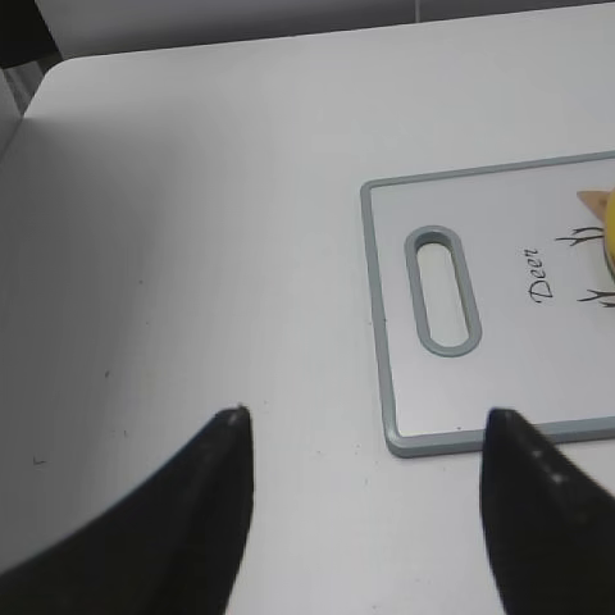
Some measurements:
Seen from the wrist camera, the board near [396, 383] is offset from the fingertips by 0.8 inches right.
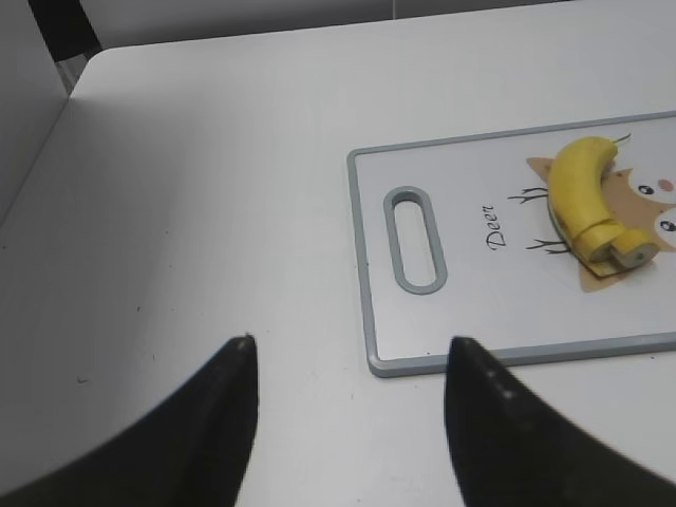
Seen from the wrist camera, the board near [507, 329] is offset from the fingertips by 4.4 inches right.
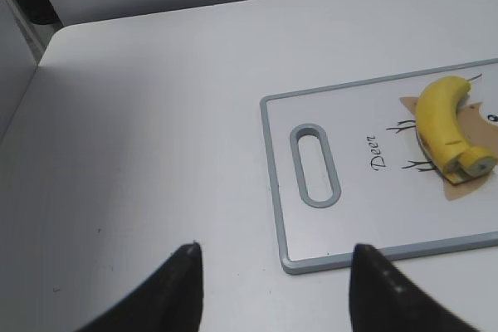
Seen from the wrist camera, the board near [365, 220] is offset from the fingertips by 3.3 inches right.
